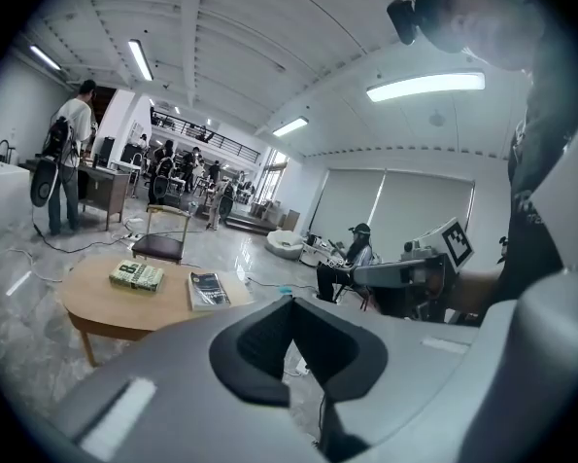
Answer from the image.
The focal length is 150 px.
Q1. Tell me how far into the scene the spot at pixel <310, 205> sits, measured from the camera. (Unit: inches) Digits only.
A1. 168.1

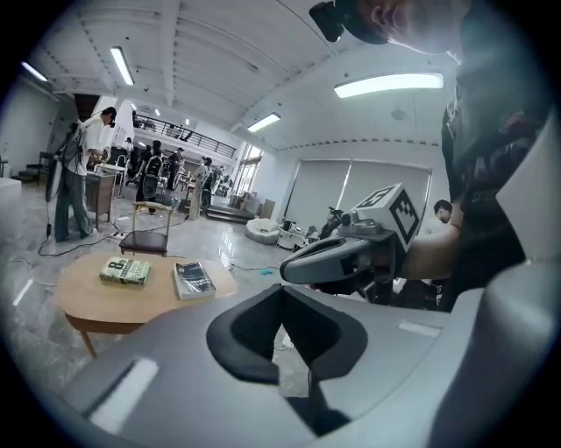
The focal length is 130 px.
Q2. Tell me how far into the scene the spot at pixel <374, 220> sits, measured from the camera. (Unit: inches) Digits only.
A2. 6.0

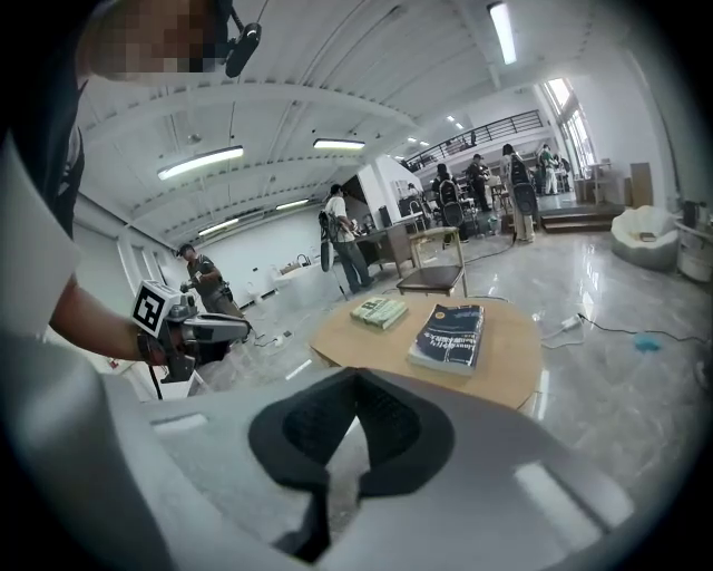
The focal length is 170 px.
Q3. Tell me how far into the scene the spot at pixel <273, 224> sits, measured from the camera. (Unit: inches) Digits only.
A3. 188.0

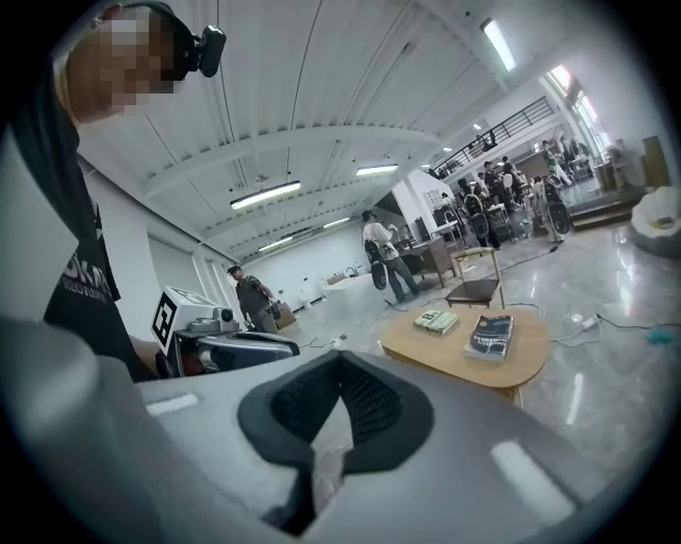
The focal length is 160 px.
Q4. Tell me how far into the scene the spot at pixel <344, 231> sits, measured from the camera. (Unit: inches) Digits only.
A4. 219.6

